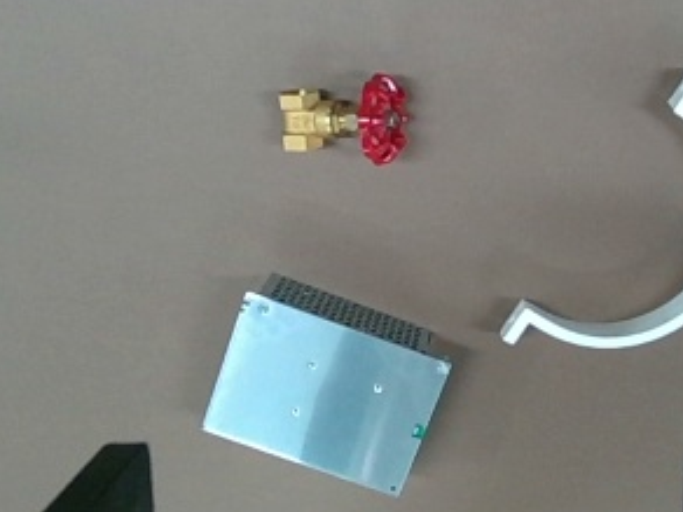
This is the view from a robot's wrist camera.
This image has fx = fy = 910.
Input: So how far is the spot at pixel <632, 239> from the grey metal box near <323, 391> in cm?
Output: 21.0
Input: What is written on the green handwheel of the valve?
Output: The handwheel is red, not green.
Input: Tell me the distance from the camera to the spot at pixel <522, 321>. (in cm)
Output: 54.8
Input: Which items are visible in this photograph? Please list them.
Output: Valve, perforated metal box, curved white piece, dark gripper part
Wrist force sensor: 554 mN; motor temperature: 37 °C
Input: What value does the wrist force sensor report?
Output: 554 mN
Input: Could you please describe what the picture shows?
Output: The picture shows a brass valve with a red handwheel, a silvery metal box with a perforated side, and a curved white piece resting on a plain brownish-grey surface, with a dark shape at the lower left edge.
